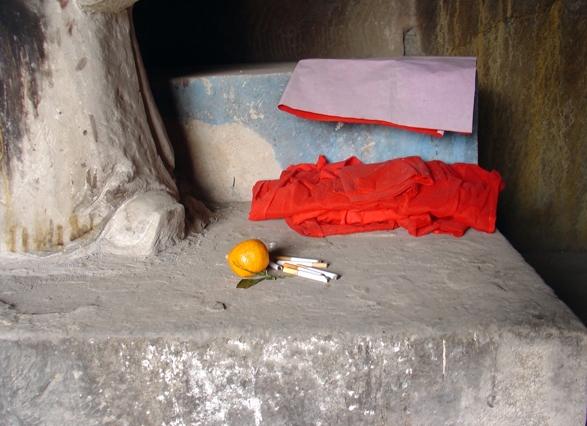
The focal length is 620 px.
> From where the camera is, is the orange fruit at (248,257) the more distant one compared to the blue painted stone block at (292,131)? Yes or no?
no
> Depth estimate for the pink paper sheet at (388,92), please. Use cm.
95.4 cm
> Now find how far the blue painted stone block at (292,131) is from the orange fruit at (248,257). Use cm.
33.3 cm
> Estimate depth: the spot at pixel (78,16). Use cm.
83.1 cm
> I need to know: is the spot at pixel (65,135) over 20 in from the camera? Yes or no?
yes
